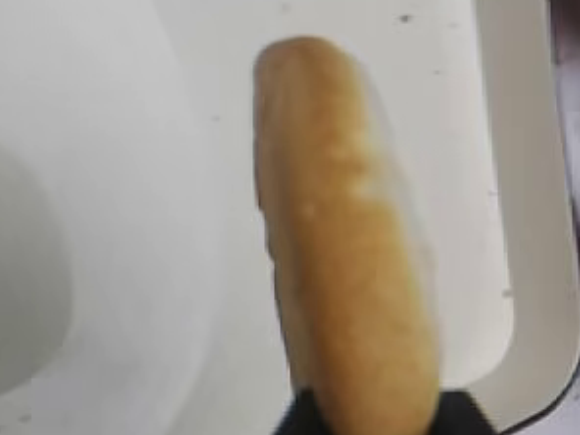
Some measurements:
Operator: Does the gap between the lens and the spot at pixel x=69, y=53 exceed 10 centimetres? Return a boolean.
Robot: True
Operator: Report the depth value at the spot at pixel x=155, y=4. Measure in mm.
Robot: Approx. 254 millimetres
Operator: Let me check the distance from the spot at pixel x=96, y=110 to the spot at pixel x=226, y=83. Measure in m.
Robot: Approx. 0.037 metres
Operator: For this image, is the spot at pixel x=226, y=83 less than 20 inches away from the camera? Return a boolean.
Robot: True
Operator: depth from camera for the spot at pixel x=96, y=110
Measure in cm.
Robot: Approx. 24.6 centimetres
